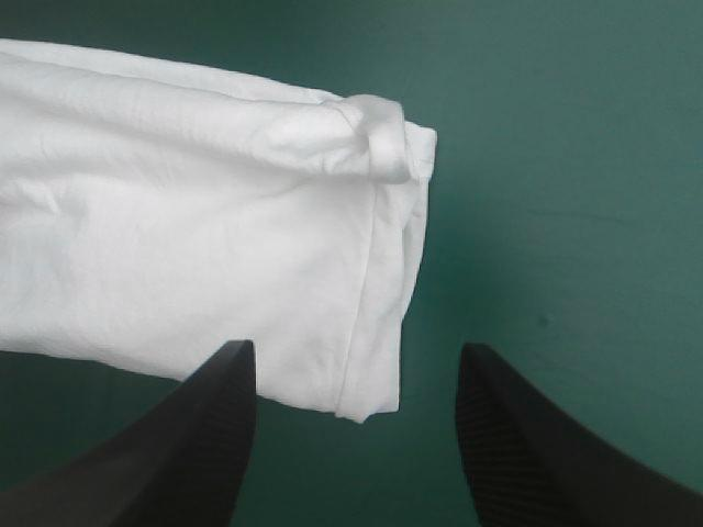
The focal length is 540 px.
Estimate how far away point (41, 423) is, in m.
0.271
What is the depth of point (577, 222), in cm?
22.8
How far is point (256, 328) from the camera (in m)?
0.246
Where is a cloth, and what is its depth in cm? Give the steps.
Location: (191, 208)
Edge pixels: (173, 377), (224, 71)
Span in the image = √((224 - 173)² + (377 - 71)²) = 310 px
Actual span ≈ 14.4 cm
Distance = focal length · actual span / span in the image = 540 · 14.4 / 310 = 25.1 cm
